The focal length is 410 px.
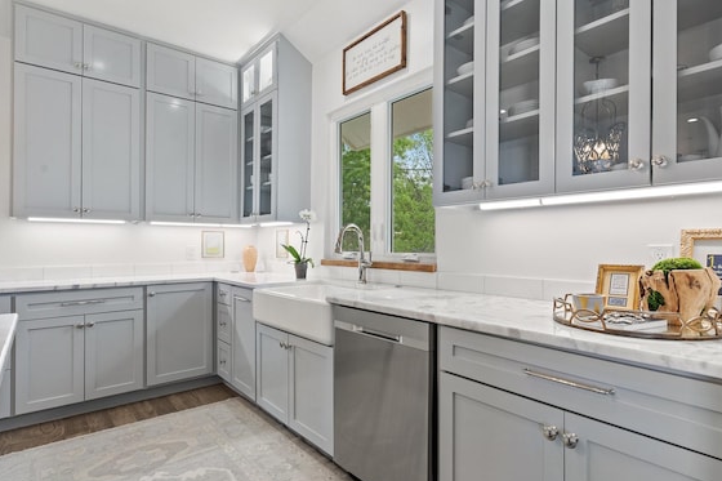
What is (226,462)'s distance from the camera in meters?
2.11

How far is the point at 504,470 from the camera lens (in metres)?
1.27

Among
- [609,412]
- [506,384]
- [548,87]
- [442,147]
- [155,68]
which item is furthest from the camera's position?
[155,68]

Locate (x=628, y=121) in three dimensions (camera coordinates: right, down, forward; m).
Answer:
(0.87, -0.39, 1.35)

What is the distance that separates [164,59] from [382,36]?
1.92 metres

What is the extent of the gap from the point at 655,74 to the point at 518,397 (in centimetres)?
109

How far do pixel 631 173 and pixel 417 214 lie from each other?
137 cm

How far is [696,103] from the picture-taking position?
1.23m

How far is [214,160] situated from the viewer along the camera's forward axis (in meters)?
3.73

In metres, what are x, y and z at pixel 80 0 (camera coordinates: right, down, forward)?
(-1.93, -1.65, 2.88)

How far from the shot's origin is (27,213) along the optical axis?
285 cm

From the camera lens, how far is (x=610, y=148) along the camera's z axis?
1407 mm

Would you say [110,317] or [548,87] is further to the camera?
[110,317]

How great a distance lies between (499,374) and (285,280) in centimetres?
205

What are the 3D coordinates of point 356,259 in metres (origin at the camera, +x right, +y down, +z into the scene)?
(-0.03, 0.14, 2.92)

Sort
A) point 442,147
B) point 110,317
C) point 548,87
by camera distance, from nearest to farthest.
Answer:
point 548,87, point 442,147, point 110,317

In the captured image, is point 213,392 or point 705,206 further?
point 213,392

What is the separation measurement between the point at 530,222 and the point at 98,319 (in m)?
2.84

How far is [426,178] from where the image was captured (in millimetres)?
2575

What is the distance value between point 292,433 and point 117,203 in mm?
2223

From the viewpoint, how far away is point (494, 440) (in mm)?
1302

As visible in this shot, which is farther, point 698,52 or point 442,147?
point 442,147

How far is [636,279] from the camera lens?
1438mm
